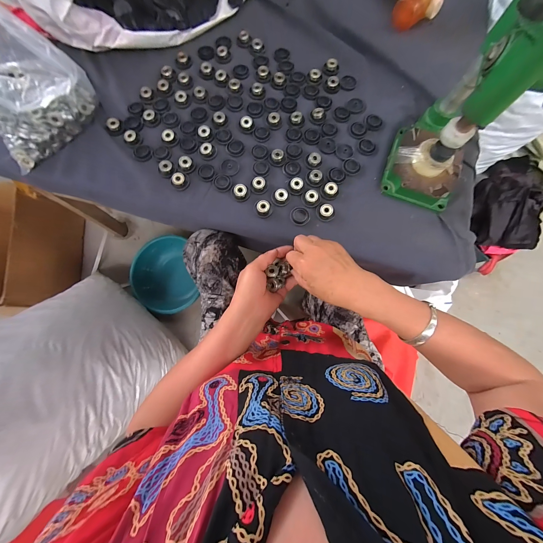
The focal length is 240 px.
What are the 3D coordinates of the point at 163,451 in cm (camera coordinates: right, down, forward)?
(-10.3, 17.3, 22.5)

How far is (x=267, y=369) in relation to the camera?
1.036ft

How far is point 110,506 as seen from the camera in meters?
0.200

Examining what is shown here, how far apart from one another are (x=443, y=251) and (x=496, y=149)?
54.9 centimetres

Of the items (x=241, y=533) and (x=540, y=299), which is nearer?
(x=241, y=533)

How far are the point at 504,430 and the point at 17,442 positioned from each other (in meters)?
0.663

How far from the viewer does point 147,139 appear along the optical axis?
1.467 feet

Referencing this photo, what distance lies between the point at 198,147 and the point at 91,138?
0.203 m

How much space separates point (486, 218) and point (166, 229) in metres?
1.126

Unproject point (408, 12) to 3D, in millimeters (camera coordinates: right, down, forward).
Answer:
(280, -530, 482)

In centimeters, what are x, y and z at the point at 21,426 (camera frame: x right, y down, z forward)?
(-41.4, 25.7, 39.0)

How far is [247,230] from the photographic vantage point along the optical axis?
42.7 cm

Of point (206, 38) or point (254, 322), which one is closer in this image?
point (254, 322)

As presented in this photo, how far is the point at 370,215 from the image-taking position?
0.420 metres

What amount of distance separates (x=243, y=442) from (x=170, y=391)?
166 mm

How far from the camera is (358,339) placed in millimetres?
461

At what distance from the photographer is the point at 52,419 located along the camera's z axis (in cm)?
42.6

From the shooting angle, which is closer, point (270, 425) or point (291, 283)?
point (270, 425)

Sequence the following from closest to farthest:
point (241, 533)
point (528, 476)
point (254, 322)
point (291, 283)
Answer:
point (241, 533) < point (528, 476) < point (254, 322) < point (291, 283)

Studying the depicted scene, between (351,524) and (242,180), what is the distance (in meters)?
0.437

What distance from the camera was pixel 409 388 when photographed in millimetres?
738

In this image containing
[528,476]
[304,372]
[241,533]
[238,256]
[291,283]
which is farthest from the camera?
[238,256]

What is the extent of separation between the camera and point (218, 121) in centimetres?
44.9
